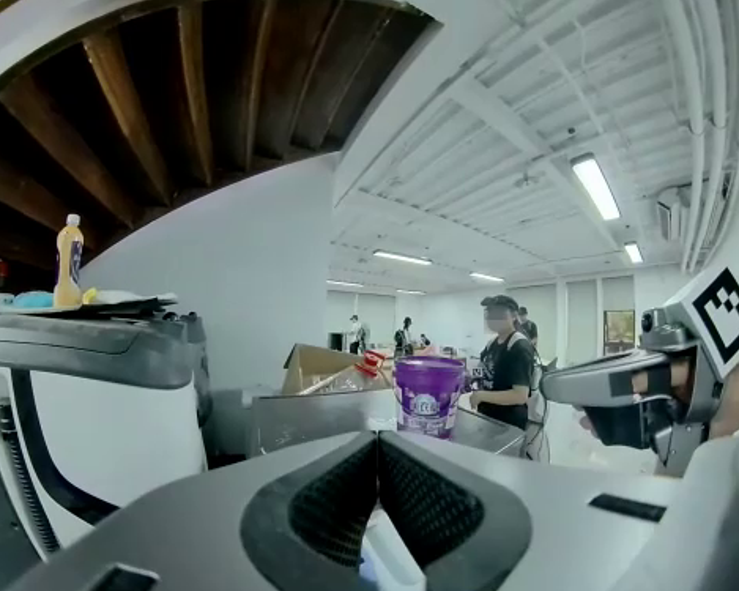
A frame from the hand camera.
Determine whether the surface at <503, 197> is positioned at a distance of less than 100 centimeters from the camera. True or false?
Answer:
false
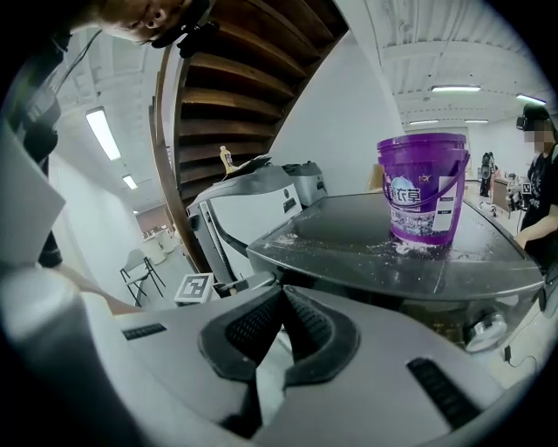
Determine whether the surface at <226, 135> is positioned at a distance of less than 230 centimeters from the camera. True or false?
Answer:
true
